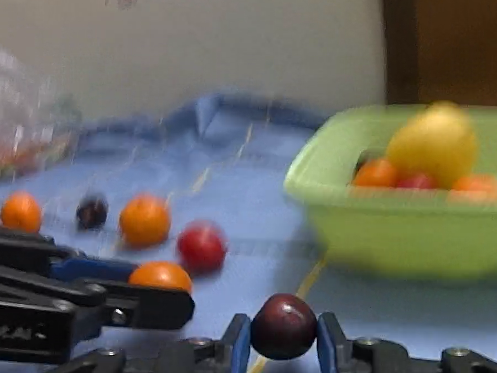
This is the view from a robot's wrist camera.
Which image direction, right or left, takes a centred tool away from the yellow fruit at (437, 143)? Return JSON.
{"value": "left"}
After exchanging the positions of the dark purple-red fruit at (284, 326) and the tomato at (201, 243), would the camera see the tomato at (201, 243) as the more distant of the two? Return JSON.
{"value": "no"}
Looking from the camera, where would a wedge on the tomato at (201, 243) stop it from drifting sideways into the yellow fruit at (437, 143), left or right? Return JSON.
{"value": "right"}
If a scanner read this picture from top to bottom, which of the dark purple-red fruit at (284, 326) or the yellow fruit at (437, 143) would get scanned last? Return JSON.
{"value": "the dark purple-red fruit"}
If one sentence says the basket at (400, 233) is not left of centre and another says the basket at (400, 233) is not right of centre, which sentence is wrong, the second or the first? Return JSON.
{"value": "the second"}
